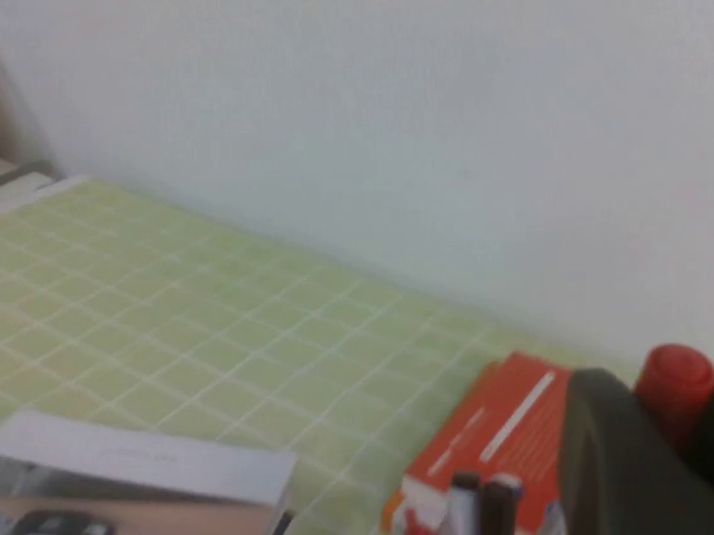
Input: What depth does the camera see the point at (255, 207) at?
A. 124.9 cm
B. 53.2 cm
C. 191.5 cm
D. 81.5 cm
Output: D
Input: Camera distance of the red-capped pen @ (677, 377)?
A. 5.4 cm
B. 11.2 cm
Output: B
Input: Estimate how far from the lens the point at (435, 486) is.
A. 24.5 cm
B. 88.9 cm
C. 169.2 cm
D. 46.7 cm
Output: D
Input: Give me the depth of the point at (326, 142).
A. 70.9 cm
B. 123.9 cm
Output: A
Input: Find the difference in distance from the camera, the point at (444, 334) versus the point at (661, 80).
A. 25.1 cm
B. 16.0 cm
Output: B
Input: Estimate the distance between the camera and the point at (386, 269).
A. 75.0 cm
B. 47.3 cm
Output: A
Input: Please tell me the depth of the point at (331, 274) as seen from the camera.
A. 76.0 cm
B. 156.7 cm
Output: A
